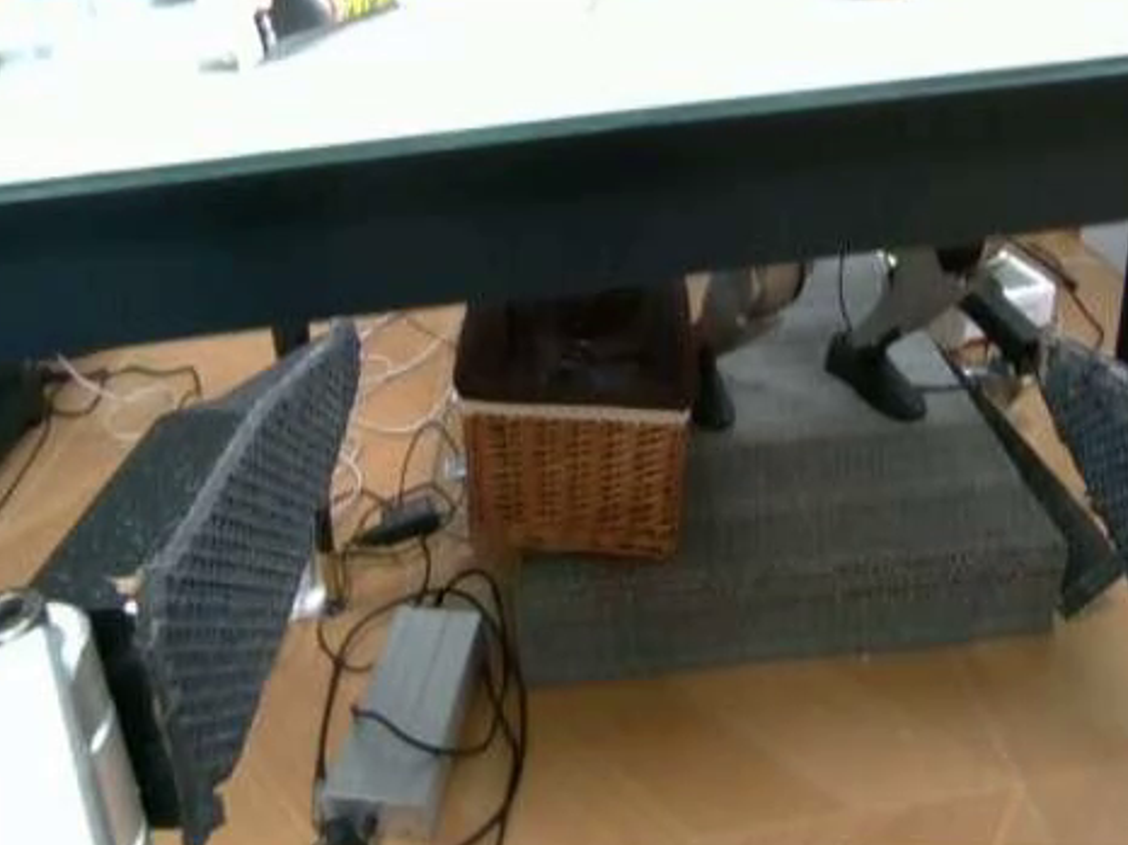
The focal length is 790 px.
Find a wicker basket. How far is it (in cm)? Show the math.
Pixel: (567, 478)
Endpoints: (467, 475), (683, 485)
Apparent size = √((683 - 467)² + (485 - 475)²) = 216 px
True size ≈ 29.6 cm
Distance from the camera = focal length × true size / apparent size = 790 × 29.6 / 216 = 108.3 cm
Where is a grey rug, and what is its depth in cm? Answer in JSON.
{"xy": [848, 531], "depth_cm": 114.0}
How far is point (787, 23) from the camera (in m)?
0.284
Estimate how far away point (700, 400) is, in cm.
135.0
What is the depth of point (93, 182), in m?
0.218
